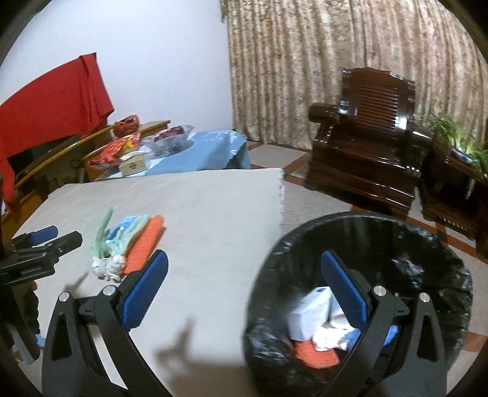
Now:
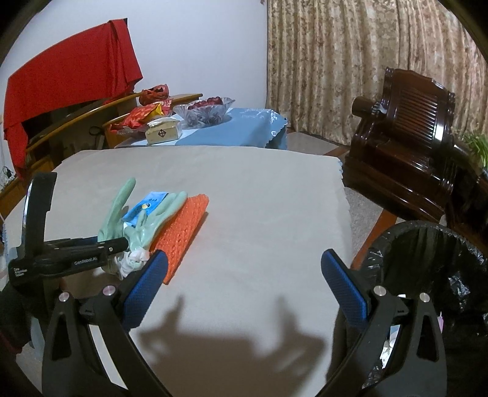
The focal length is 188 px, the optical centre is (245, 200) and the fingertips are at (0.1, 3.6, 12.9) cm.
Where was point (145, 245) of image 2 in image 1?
[122, 253]
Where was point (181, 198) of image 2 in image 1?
[145, 218]
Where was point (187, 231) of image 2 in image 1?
[150, 241]
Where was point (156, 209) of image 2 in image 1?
[128, 228]
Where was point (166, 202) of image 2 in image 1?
[135, 222]
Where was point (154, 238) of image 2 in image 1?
[128, 248]
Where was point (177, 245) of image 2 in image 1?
[143, 251]
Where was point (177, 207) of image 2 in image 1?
[142, 225]
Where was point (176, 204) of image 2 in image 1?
[141, 223]
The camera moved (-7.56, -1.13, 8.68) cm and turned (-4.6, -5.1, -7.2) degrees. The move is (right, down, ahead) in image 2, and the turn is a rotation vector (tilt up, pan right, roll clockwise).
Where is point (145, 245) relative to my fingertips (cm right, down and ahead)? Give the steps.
In image 1: (122, 253)
Lens distortion: too large to triangulate
Estimated depth ≈ 19.8 cm
Right of the camera ≈ -12.1 cm
Down from the camera ≈ 5.4 cm
From the fingertips = (right, down, depth) - fingertips = (-12.1, 5.4, 19.8) - (0.1, 3.6, 12.9) = (-12.2, 1.8, 6.9) cm
Between the fingers? no
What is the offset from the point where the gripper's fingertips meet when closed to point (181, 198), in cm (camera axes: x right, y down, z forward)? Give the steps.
In image 1: (145, 218)
Lens distortion: too large to triangulate
Estimated depth ≈ 25.5 cm
Right of the camera ≈ -9.0 cm
Down from the camera ≈ -0.3 cm
From the fingertips = (right, down, depth) - fingertips = (-9.0, -0.3, 25.5) - (0.1, 3.6, 12.9) = (-9.1, -3.9, 12.6) cm
Between the fingers? no
